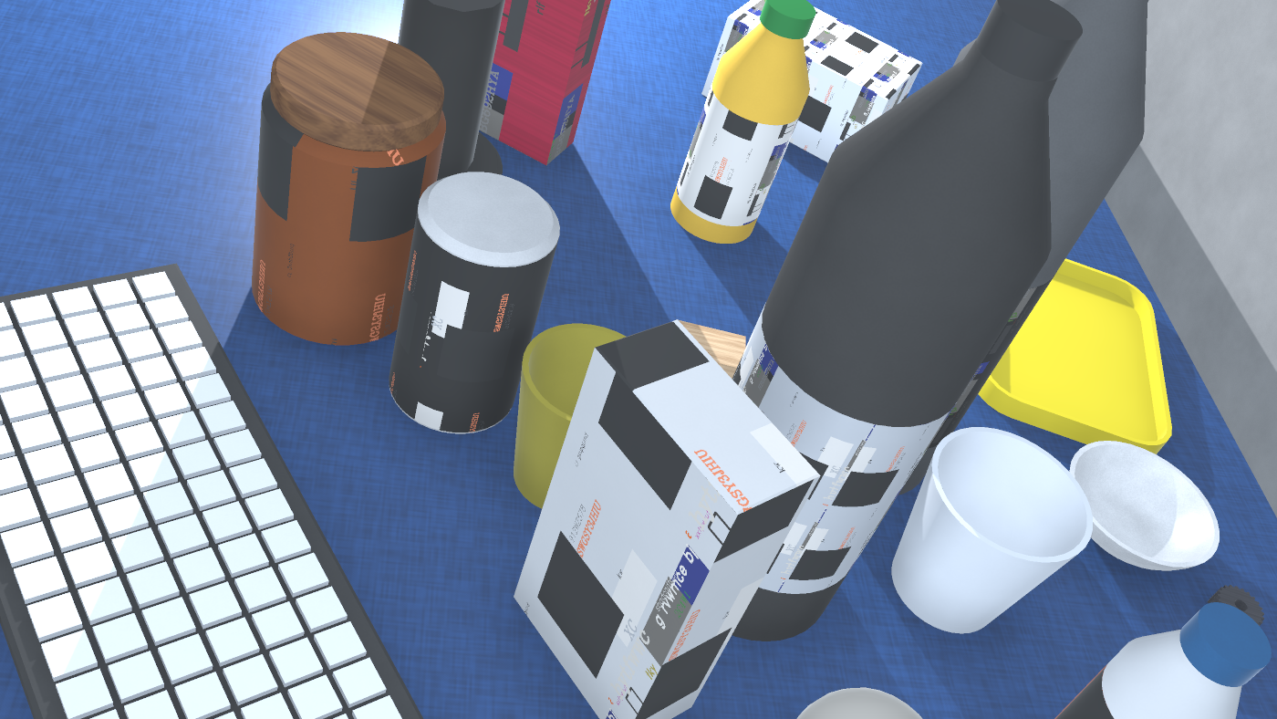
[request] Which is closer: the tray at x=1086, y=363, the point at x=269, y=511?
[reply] the point at x=269, y=511
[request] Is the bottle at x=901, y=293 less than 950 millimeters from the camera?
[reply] yes
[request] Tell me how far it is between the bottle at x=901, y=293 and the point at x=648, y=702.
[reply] around 198 millimeters
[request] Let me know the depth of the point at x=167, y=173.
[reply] around 709 millimeters
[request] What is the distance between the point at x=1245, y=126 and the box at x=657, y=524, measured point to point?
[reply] around 916 millimeters
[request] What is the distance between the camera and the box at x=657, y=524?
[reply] around 455 millimeters
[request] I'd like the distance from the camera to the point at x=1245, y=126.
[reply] around 1132 millimeters
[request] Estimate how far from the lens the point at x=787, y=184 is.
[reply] around 867 millimeters
